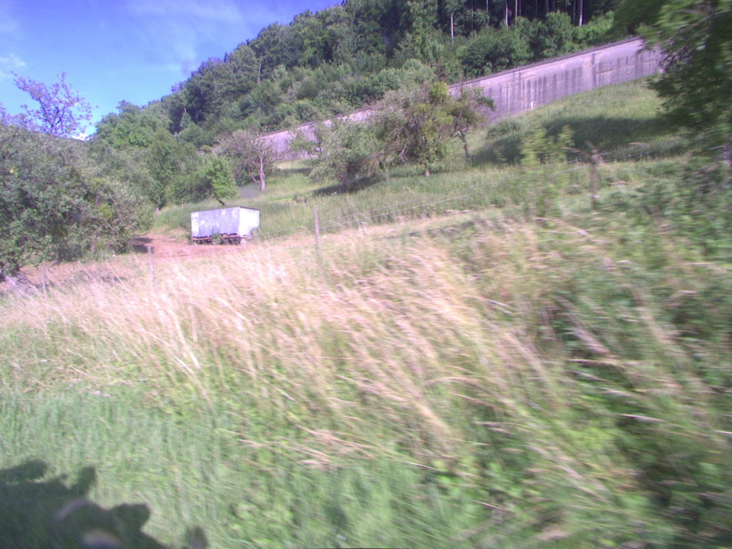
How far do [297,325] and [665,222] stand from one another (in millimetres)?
4133

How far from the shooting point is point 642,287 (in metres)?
3.80

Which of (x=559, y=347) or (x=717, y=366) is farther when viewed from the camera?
(x=559, y=347)

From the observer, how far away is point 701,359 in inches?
121

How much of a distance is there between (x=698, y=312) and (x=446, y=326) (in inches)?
79.9

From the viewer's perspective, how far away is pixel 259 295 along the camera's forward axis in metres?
5.86

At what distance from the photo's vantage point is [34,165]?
12781mm

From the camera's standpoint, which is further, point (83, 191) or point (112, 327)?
point (83, 191)

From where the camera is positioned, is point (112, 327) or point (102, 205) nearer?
point (112, 327)

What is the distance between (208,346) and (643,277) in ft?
14.1

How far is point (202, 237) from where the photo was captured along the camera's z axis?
3314cm

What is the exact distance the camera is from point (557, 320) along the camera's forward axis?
4038mm

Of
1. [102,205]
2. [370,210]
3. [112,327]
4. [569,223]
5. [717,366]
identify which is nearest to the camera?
[717,366]

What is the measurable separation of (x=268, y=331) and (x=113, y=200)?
14.9 metres

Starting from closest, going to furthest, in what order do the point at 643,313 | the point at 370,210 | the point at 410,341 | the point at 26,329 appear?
the point at 643,313
the point at 410,341
the point at 26,329
the point at 370,210

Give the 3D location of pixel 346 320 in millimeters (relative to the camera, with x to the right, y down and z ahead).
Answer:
(-187, 418, 4242)

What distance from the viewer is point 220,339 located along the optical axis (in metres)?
4.96

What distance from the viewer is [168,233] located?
128ft

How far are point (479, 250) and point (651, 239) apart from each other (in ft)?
6.02

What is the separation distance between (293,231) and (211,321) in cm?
2754

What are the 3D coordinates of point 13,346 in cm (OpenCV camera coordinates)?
(-540, 105, 678)

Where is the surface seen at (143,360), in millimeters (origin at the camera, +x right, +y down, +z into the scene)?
(-2456, 916, 4898)

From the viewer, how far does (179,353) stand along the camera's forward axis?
4619 millimetres
